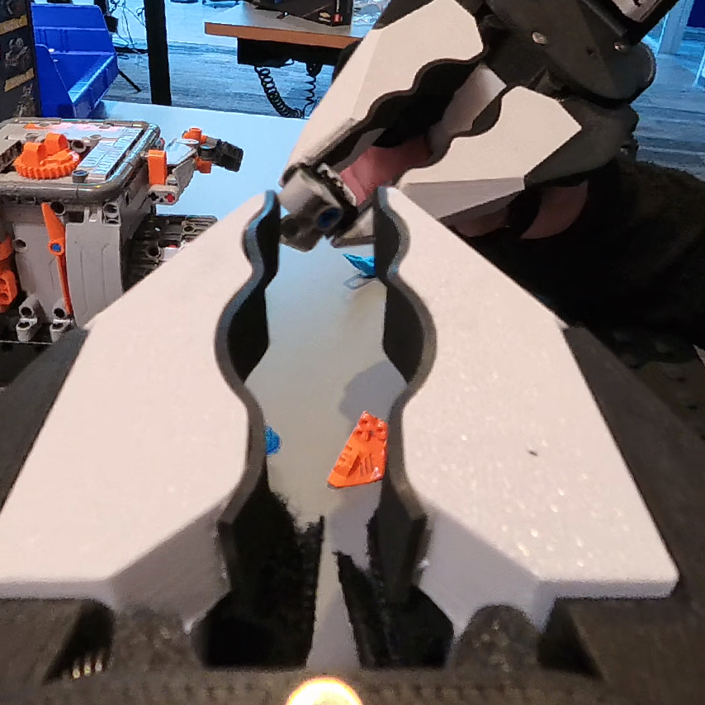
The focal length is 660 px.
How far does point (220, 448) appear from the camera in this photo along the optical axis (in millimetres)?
78

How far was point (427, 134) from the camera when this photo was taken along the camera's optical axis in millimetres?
250

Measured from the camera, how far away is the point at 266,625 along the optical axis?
0.824 ft

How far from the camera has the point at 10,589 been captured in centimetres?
6.5

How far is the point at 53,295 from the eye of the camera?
0.319 metres

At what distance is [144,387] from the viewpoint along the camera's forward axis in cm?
8.4

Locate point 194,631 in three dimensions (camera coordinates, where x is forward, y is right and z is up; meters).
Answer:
(0.235, -0.054, -0.090)

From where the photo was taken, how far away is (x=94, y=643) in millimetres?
65

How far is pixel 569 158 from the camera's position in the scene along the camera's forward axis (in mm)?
209

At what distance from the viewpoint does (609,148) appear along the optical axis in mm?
220
